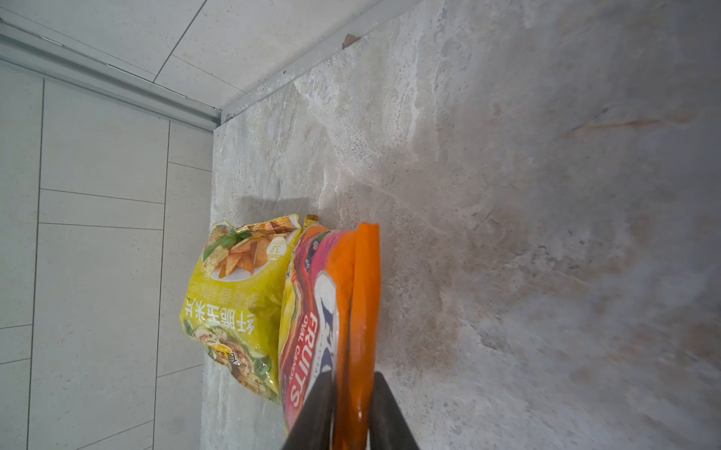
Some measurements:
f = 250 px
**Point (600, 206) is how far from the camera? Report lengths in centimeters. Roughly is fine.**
10 centimeters.

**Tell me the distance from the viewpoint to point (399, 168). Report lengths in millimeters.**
156 millimeters.

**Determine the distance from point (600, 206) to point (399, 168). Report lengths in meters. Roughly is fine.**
0.09 meters.

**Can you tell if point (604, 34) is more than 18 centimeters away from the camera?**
No.

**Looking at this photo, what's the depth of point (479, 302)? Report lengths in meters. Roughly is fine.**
0.13 meters.

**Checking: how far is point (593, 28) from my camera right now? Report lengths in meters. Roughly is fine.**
0.10 meters.

